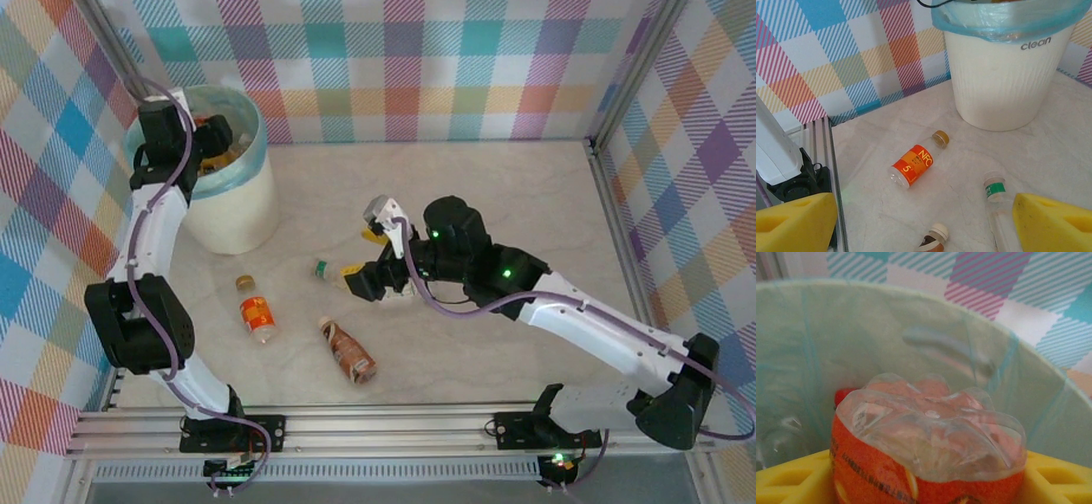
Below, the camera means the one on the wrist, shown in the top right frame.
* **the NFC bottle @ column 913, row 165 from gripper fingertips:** 33 cm
